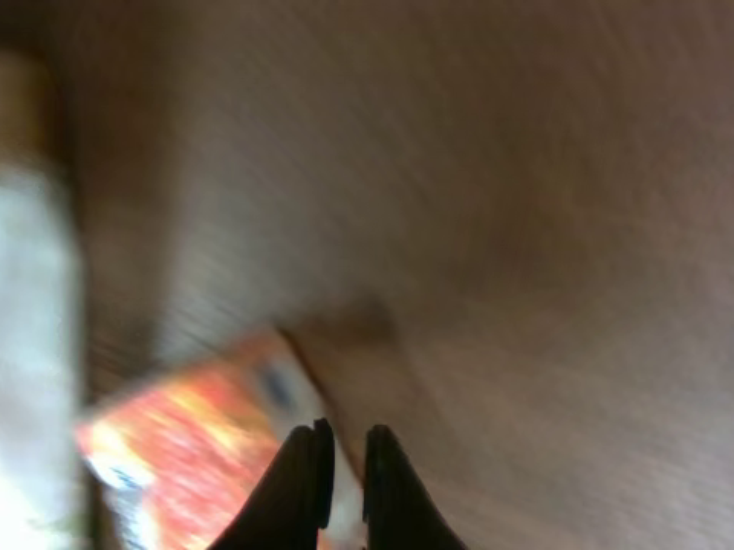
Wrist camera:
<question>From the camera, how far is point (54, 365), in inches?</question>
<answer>It's roughly 5.8 in from the lens.</answer>
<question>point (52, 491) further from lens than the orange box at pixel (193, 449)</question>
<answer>Yes</answer>
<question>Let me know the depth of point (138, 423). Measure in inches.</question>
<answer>The camera is 5.2 in from point (138, 423).</answer>
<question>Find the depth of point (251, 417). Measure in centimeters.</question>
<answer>I'd say 12.8 cm.</answer>
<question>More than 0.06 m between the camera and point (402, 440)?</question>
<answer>Yes</answer>
